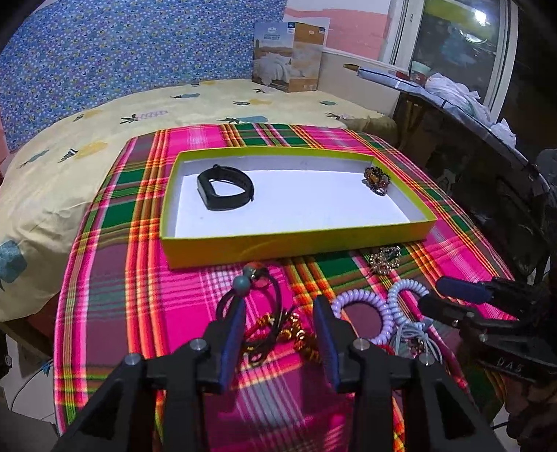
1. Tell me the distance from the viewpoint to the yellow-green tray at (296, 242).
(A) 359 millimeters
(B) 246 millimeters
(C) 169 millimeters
(C)
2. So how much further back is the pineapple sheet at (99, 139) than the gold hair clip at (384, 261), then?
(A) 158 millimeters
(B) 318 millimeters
(B)
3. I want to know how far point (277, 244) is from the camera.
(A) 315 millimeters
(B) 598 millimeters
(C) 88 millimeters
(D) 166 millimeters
(D)
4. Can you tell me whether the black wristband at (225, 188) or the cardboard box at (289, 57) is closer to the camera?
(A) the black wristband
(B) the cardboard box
(A)
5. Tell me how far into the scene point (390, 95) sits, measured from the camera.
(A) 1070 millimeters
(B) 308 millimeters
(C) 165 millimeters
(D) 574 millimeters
(A)
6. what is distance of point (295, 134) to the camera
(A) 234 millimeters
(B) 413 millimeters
(B)
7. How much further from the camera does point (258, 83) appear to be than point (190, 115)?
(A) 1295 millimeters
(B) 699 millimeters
(B)
